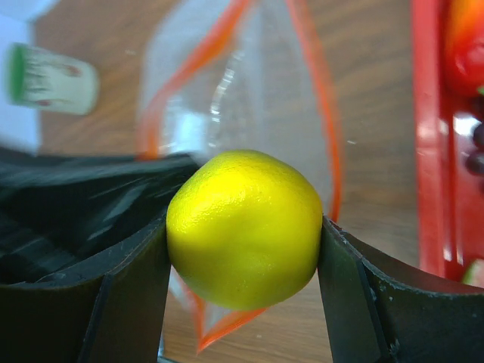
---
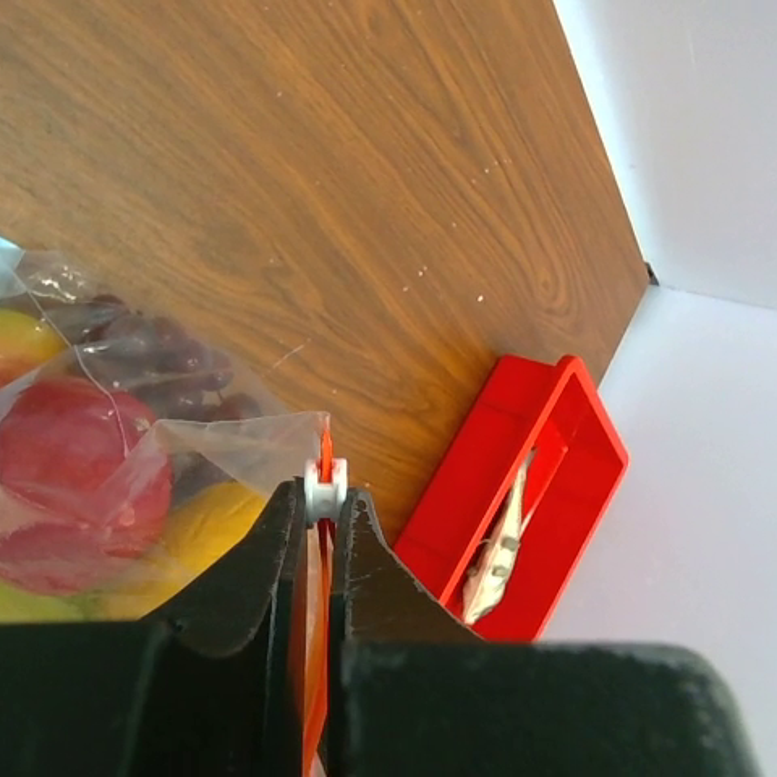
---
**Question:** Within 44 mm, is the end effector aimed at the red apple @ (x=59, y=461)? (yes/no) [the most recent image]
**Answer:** No

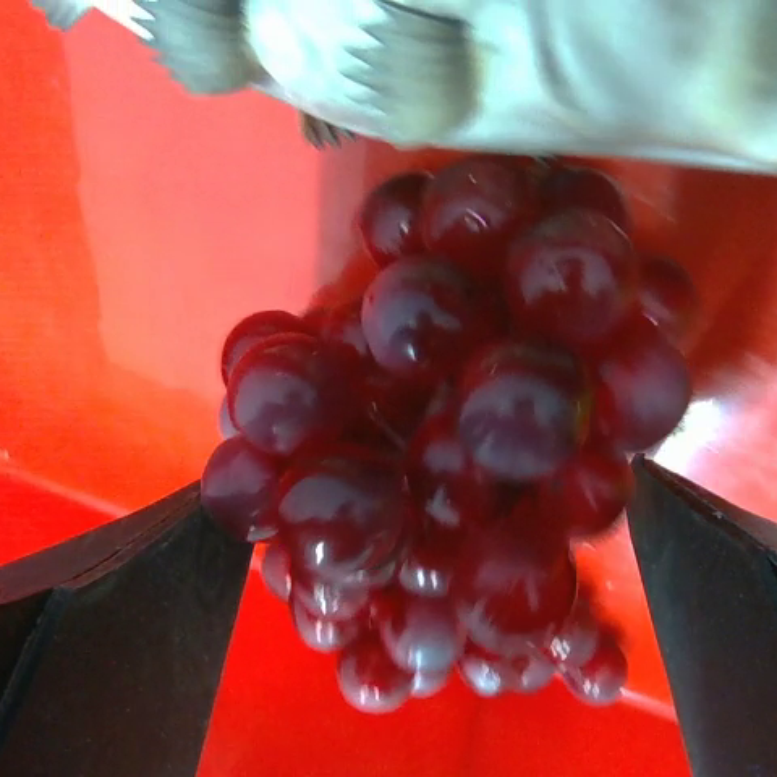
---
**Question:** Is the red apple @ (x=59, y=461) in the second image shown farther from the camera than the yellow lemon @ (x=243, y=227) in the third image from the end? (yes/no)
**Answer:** Yes

